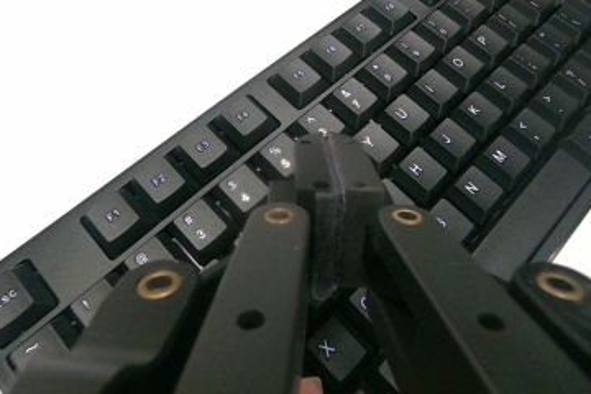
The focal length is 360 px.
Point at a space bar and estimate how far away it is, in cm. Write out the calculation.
Location: (509, 243)
Endpoints: (516, 202), (549, 229)
Size in pixels = √((549 − 516)² + (229 − 202)²) = 43 px
True size ≈ 1.4 cm
Distance = focal length × true size ÷ size in pixels = 360 × 1.4 ÷ 43 = 11.7 cm
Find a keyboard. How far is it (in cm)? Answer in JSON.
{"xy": [483, 92], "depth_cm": 14.3}
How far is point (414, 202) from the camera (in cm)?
12.7
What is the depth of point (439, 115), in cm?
13.8
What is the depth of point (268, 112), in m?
0.137
